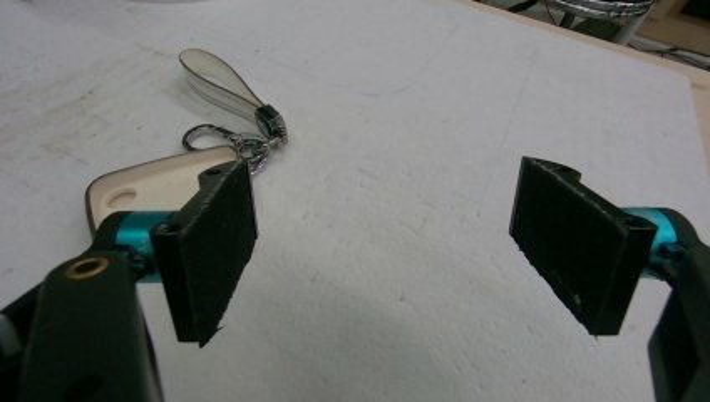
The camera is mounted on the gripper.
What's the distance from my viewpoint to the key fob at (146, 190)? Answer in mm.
approx. 168 mm

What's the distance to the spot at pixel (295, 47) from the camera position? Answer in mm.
approx. 271 mm

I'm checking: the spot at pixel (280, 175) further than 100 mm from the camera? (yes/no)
yes

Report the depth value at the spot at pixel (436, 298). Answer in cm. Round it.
approx. 15 cm

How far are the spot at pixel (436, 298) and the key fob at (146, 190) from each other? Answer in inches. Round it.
approx. 5 in

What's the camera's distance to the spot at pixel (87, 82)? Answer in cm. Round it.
approx. 22 cm

